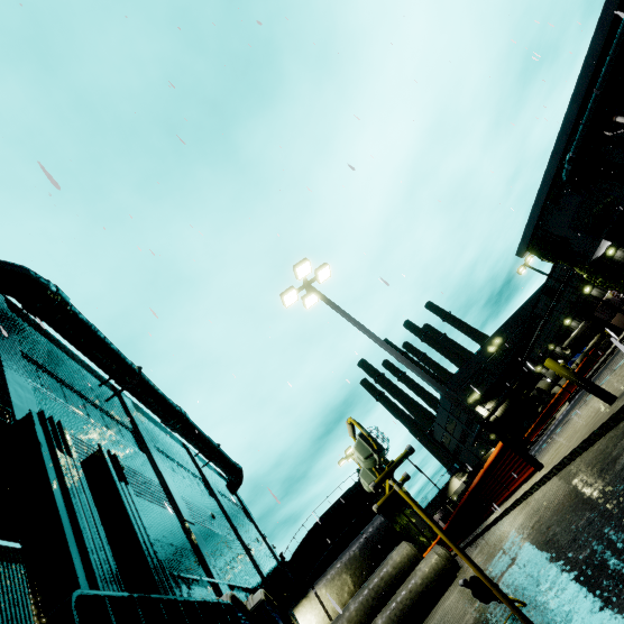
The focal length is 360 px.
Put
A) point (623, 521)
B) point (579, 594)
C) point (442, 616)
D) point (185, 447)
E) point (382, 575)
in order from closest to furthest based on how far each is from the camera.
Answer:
point (579, 594)
point (623, 521)
point (442, 616)
point (382, 575)
point (185, 447)

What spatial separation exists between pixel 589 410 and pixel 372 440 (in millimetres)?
9295

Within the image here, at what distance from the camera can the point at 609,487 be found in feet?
11.7

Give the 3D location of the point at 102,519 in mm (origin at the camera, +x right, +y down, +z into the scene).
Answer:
(-947, 940, 1687)

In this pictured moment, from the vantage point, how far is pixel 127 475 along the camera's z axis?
12.5 m

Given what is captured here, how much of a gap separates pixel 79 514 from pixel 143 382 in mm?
17053

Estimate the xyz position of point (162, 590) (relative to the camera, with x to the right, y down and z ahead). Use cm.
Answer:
(-58, 109, 145)

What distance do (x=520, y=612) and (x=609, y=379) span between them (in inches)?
410

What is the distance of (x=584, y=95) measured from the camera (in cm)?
2271

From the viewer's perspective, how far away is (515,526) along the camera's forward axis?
746cm

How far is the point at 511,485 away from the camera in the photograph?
1147 cm

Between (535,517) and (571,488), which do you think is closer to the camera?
(571,488)

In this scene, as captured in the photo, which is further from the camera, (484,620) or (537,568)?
(484,620)

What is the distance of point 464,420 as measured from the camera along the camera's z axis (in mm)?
63673

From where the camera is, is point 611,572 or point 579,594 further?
point 579,594

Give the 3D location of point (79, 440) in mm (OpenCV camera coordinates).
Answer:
(-6890, 3807, 11008)

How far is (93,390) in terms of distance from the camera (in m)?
15.5

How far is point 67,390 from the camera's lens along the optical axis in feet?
43.7

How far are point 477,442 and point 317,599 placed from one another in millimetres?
58421

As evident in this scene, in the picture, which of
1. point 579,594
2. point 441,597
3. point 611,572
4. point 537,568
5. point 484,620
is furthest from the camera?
point 441,597

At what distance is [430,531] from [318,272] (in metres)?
43.2

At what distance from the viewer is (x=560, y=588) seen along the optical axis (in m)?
2.86

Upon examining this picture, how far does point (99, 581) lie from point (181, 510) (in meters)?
15.4
